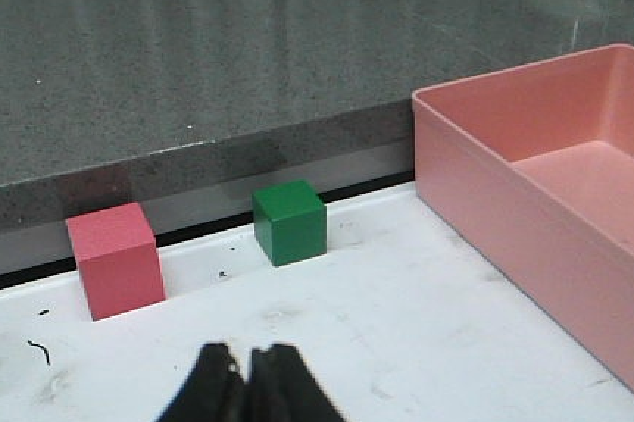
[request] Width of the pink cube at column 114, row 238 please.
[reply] 0.06 metres
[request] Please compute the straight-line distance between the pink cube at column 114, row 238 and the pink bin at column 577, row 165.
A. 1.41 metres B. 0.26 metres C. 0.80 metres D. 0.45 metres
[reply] D.
